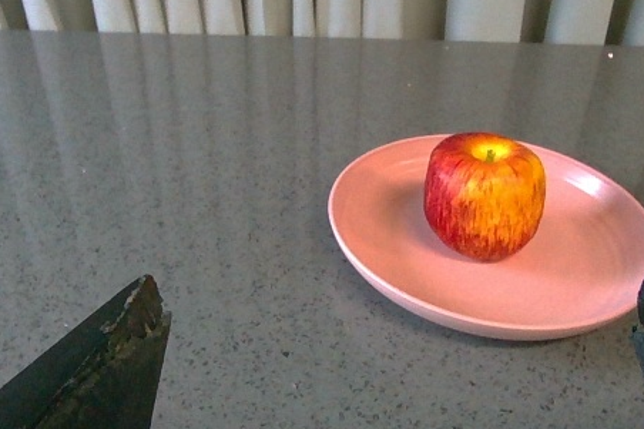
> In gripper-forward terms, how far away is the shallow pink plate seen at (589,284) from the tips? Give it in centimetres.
16.6
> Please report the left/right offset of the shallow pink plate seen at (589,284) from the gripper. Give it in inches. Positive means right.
+5.2
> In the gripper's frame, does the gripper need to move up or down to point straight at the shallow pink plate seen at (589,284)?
down
